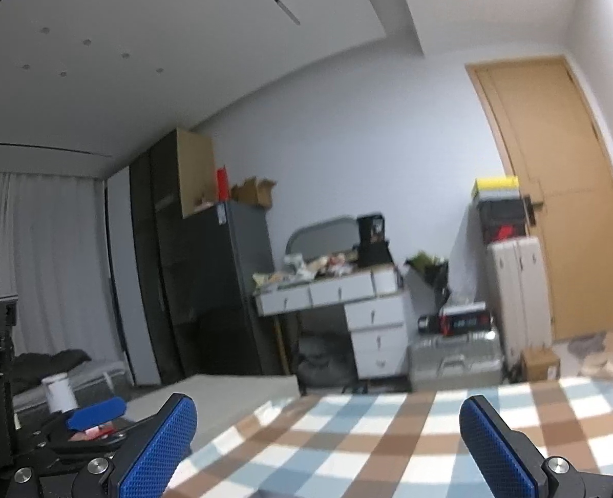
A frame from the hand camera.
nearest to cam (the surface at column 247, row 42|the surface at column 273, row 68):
The surface at column 247, row 42
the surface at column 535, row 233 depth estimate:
1.7 meters
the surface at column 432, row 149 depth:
2.0 meters
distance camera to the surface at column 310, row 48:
2.2 meters
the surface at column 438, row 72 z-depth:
2.0 meters
